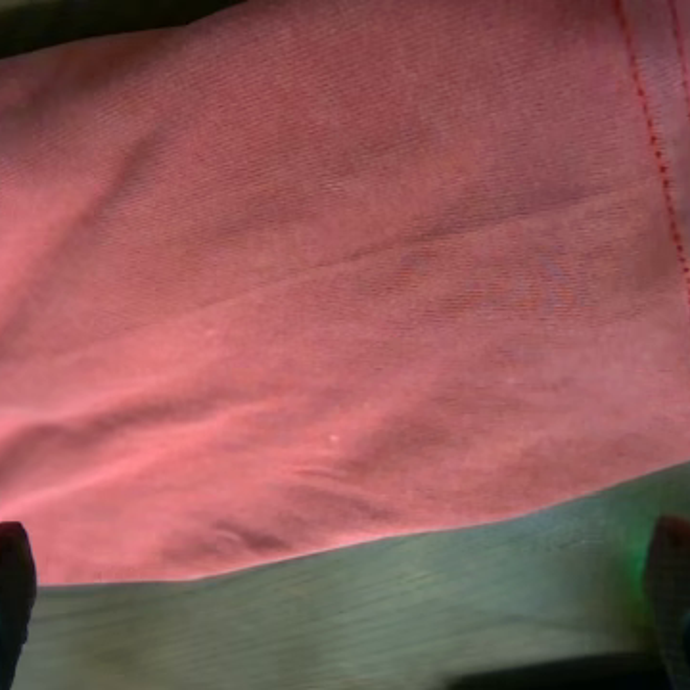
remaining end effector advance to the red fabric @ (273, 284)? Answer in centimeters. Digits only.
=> 6
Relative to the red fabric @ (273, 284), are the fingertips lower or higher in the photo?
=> lower
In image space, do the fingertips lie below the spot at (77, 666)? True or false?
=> false
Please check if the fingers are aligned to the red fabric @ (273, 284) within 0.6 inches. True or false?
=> false
